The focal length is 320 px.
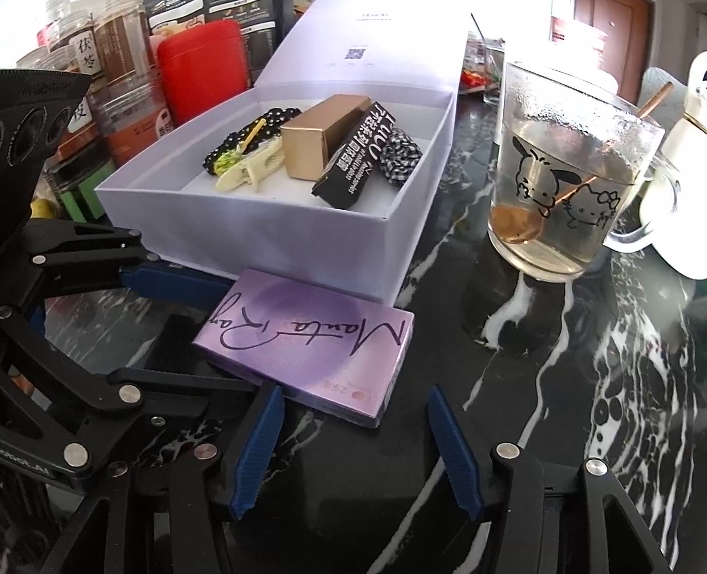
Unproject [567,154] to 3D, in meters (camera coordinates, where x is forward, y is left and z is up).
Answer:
(0.103, -0.089, 0.057)

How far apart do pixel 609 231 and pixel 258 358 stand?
180 mm

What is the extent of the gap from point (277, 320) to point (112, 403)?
78 mm

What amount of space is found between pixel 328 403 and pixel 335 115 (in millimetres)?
206

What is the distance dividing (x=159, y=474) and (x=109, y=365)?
11.7 cm

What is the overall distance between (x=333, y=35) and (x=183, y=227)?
0.988 feet

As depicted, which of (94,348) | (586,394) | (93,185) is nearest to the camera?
(586,394)

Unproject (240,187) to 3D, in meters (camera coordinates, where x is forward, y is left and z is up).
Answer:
(0.240, 0.092, 0.082)

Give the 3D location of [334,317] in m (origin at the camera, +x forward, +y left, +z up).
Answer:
(0.133, 0.008, -0.013)

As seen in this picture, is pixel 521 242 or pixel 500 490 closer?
pixel 500 490

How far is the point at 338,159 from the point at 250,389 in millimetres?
147

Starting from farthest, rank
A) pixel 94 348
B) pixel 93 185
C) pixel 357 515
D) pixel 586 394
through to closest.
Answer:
pixel 93 185
pixel 94 348
pixel 586 394
pixel 357 515

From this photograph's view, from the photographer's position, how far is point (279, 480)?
103 mm

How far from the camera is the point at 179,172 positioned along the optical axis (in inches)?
9.74

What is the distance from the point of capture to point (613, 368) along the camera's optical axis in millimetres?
121

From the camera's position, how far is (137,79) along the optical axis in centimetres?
21.3

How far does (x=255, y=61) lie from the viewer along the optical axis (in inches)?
13.05

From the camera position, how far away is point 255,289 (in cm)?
14.6

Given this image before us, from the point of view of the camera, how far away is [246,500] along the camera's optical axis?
0.213 ft

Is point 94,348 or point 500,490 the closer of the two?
point 500,490

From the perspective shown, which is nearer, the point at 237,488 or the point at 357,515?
the point at 237,488

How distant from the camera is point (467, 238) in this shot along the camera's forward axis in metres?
0.189

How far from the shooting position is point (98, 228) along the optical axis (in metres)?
0.131
